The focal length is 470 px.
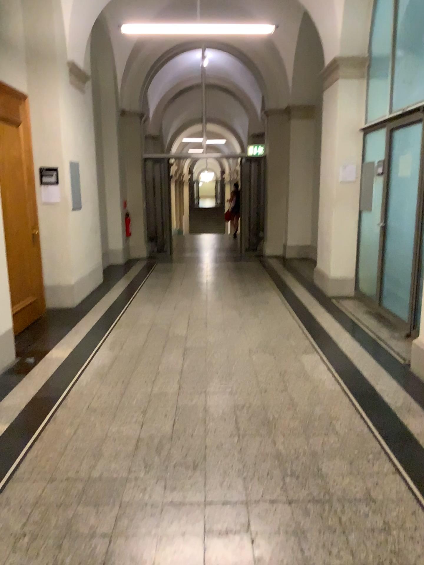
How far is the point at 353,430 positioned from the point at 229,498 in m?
1.01

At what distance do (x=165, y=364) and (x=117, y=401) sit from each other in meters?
0.76

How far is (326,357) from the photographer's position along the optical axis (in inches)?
161

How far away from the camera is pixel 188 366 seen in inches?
155

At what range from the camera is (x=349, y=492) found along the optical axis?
2.29m

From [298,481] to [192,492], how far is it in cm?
54

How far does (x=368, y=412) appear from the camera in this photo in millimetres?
3092

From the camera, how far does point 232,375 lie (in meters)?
3.75

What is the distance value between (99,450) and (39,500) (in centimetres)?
48

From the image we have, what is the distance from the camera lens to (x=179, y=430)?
2893mm

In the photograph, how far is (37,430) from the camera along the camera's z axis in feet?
9.55

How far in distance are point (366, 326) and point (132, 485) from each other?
3369mm

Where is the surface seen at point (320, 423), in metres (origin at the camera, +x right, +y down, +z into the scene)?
(0.69, 0.93, 2.97)

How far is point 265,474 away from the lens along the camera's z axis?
244 cm

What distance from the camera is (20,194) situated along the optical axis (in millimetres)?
4801

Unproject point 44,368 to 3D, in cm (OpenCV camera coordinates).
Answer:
(-138, 76, 388)

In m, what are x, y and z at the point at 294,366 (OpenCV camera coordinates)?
(0.69, 0.75, 3.92)
